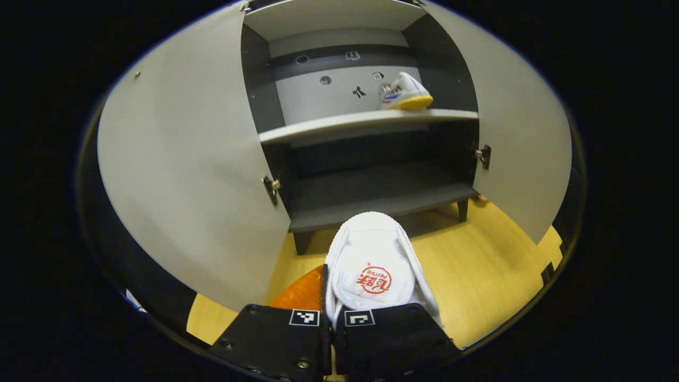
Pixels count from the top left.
what is distance of the surface at 356,148 to the camera
Report lengths in centimeters. Answer: 50.3 centimeters.
depth of the surface at 296,183
Report lengths in centimeters. Answer: 50.2 centimeters.
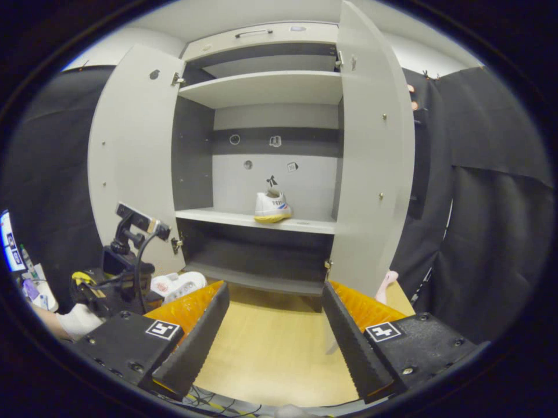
what is distance of the surface at 256,299 to the camera
Report lengths in centimeters. Answer: 56.5 centimeters.
depth of the shelved shoe at 272,208
Report lengths in centimeters. Answer: 44.2 centimeters.
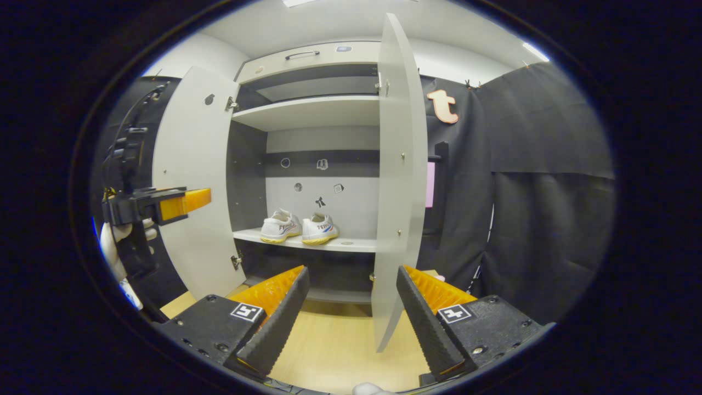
what is distance of the surface at 433,109 to the camera
Report lengths in centimeters. Answer: 82.7 centimeters.
depth of the surface at 422,328
Report lengths in centimeters. Answer: 7.0 centimeters.
